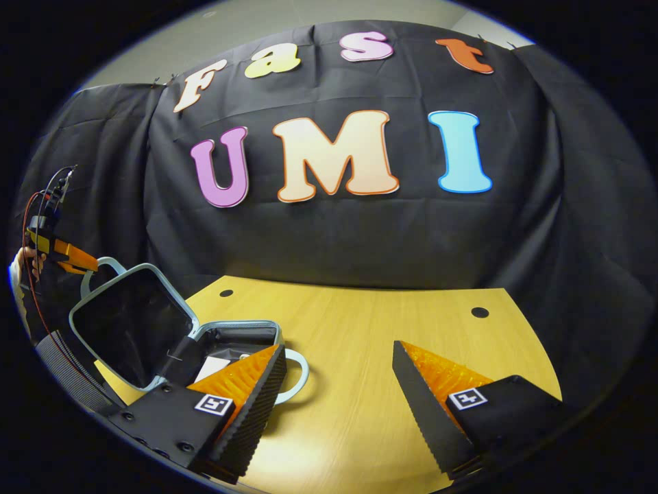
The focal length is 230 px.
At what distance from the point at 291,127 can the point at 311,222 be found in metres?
0.389

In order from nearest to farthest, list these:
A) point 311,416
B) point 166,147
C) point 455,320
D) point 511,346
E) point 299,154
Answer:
point 311,416 < point 511,346 < point 455,320 < point 299,154 < point 166,147

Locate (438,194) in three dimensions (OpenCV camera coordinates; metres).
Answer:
(0.330, -0.183, 0.591)

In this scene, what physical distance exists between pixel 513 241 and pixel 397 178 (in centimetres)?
47.9

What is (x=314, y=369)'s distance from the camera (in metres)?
0.419

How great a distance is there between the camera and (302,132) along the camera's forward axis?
2.106ft

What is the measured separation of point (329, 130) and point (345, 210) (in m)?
0.309

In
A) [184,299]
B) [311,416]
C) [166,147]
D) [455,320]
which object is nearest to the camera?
[311,416]

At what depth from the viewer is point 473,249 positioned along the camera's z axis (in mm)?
608

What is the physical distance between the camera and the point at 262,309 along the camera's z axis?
2.255ft

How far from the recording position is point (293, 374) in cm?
40.7

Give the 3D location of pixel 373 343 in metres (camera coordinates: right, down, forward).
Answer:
(0.108, 0.269, 0.486)

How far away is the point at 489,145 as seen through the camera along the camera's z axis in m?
0.495

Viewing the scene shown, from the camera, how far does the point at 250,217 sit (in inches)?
30.41

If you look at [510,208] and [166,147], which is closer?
[510,208]

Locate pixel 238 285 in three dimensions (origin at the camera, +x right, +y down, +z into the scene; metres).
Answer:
(-0.388, 0.185, 0.874)

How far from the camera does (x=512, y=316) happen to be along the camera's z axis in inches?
17.42

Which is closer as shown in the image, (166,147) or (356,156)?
(356,156)

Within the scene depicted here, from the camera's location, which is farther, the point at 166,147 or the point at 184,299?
the point at 184,299

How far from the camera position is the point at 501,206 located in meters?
0.539

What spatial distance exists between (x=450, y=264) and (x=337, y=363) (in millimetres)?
498

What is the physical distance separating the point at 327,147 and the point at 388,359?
2.288 feet

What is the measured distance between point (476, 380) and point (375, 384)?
367 millimetres
